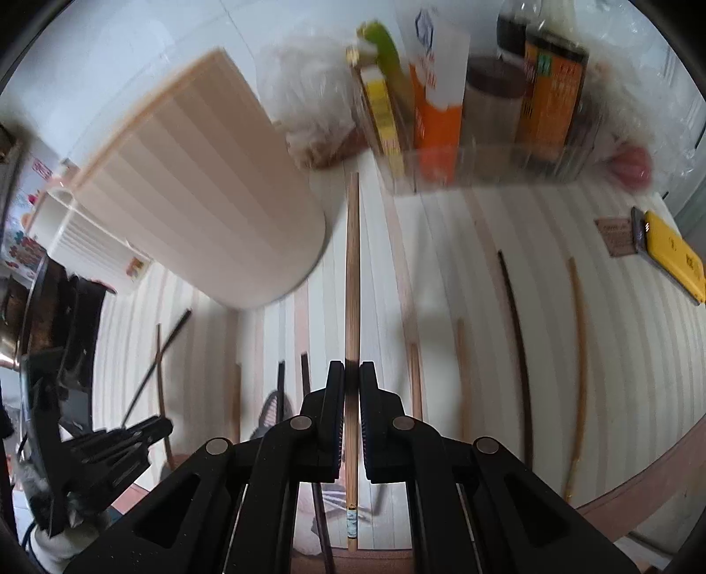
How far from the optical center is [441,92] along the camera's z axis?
0.523 ft

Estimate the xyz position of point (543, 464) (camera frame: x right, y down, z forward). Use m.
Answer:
(0.161, 0.138, 0.156)

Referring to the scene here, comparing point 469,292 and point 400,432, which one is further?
point 469,292

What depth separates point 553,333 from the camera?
192 mm

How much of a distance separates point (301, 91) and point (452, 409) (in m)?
0.363

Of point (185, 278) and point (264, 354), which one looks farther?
point (264, 354)

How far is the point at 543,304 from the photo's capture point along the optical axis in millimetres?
203

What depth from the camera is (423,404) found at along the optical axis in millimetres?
204

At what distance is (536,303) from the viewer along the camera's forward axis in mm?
205

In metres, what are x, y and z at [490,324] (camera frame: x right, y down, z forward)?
(0.117, 0.021, 0.211)

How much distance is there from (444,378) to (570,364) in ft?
0.394

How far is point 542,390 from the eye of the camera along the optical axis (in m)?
0.180

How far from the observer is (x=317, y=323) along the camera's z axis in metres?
0.250

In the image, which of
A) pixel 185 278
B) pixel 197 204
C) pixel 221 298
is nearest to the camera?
pixel 197 204

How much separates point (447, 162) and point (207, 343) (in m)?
0.314

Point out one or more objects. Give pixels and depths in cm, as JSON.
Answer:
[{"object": "tall cream striped holder", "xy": [207, 198], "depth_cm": 14.3}]

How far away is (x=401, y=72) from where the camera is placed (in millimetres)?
181

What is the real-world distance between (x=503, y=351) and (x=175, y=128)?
27.4 centimetres
